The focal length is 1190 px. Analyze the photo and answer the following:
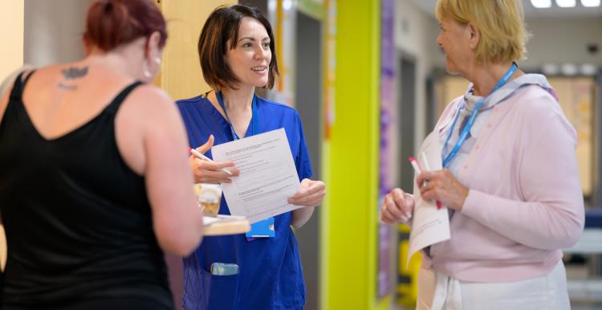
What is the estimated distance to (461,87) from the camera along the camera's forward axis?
20704 mm

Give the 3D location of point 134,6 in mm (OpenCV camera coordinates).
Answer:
(-349, -310, 2480)

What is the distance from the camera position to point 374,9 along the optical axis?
1057 cm

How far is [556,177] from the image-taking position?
9.58ft

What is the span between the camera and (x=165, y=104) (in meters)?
2.39

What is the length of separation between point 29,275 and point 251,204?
113 centimetres

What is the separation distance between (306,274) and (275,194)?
624cm

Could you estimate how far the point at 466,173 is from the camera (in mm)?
3090

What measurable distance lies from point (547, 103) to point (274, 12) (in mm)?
4442

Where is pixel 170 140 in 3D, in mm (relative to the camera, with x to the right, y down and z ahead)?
(-259, -28, 2356)

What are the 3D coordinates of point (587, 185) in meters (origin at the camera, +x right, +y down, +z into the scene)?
(5.00, 0.52, 20.64)

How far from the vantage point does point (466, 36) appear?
125 inches

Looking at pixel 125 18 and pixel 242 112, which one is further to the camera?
pixel 242 112

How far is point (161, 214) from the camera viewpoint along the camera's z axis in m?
2.37

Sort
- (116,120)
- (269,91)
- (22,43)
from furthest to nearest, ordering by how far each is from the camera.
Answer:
(269,91) > (22,43) > (116,120)

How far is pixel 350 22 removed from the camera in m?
10.5

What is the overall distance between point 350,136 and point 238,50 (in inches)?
271

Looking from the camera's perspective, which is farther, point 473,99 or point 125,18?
point 473,99

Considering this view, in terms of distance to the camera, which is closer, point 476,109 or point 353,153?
point 476,109

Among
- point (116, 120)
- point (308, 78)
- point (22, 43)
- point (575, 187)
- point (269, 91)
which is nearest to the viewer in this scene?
point (116, 120)

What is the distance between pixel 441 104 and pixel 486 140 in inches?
496

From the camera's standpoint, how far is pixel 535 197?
296 centimetres

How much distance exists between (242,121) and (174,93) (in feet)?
1.38
